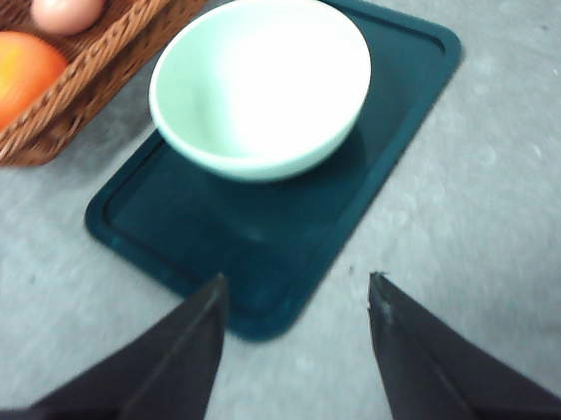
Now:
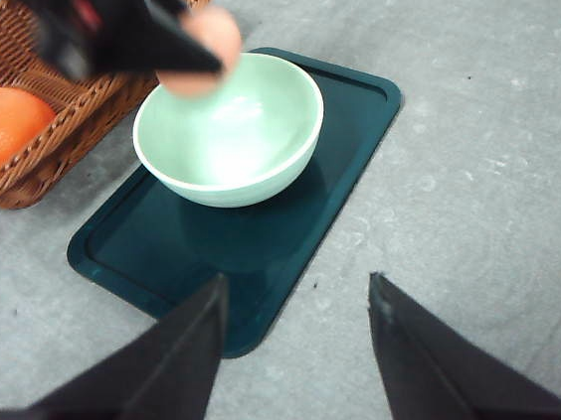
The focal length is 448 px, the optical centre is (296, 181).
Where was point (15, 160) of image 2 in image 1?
[22, 119]
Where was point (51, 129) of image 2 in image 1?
[60, 84]
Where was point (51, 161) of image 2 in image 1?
[63, 118]
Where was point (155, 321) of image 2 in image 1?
[177, 298]
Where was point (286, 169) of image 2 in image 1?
[323, 144]
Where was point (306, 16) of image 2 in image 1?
out of view
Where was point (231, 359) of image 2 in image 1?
[259, 346]
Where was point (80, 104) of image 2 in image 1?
[91, 55]
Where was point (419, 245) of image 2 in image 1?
[472, 231]
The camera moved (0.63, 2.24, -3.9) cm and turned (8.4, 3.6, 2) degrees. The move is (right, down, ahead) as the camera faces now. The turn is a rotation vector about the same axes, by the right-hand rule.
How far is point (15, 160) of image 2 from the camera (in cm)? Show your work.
Match in image 1: (22, 119)
Lens distortion: small
Without the rotation = (22, 119) rotated by (-8.4, -3.6, -2) degrees = (-17, 194)
Parallax in y = 194 - 160 = 34 px
Pixels from centre = 194 - 181 = 13 px
Depth = (focal length × move down - pixels from centre × move ahead) / parallax = (448 × 2.24 - 13 × (-3.9)) / 34 = (1003.52 - (-50.7)) / 34 = 1054.22 / 34 = 31.0 cm
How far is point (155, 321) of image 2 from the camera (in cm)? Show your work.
Match in image 1: (177, 298)
Lens distortion: small
Without the rotation = (177, 298) rotated by (-8.4, -3.6, -2) degrees = (145, 380)
Parallax in y = 380 - 321 = 59 px
Pixels from centre = 380 - 181 = 199 px
Depth = (focal length × move down - pixels from centre × move ahead) / parallax = (448 × 2.24 - 199 × (-3.9)) / 59 = (1003.52 - (-776.1)) / 59 = 1779.62 / 59 = 30.2 cm
